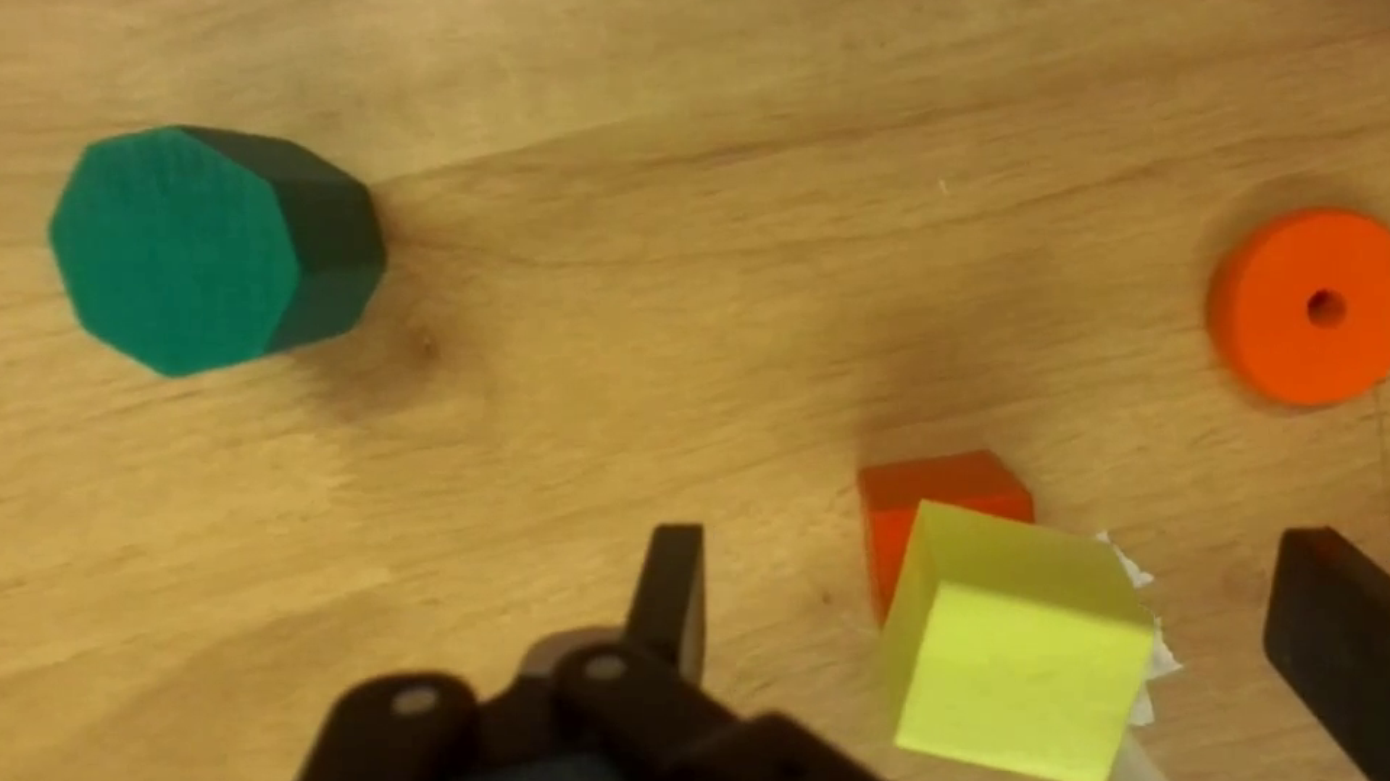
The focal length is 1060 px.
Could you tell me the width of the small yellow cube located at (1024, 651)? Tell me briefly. Close to 4.0 cm.
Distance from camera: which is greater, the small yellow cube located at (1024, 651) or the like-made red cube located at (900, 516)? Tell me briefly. That would be the like-made red cube.
